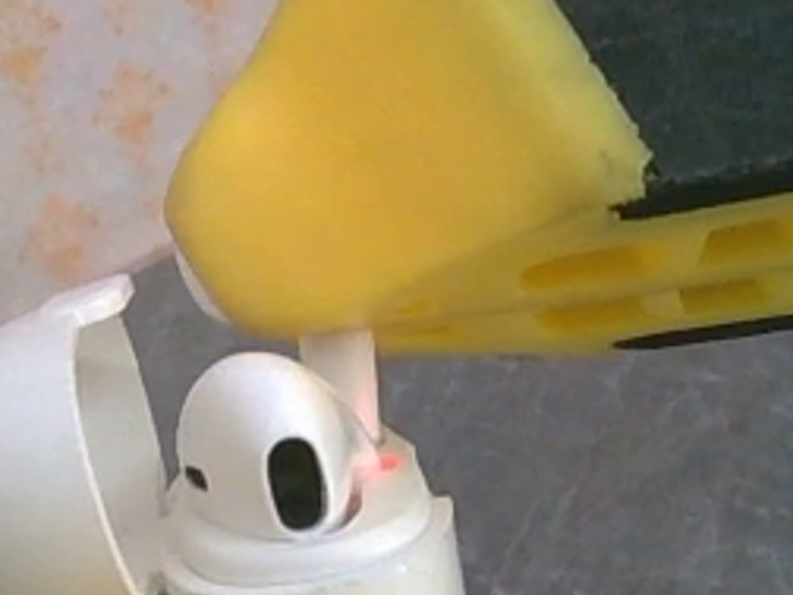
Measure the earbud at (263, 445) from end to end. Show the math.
Real size ≈ 1.2 cm
Opposite edges: (182, 423), (358, 472)
Size in the image = √((358 − 182)² + (472 − 423)²) = 183 px
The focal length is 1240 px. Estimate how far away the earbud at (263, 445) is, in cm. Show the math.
Distance from the camera = focal length × real size ÷ size in the image = 1240 × 1.2 ÷ 183 = 8.1 cm
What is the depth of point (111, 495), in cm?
8.0
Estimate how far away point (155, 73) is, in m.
0.759
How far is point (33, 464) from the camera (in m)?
0.075
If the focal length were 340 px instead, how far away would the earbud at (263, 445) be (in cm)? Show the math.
Distance from the camera = focal length × real size ÷ size in the image = 340 × 1.2 ÷ 183 = 2.2 cm
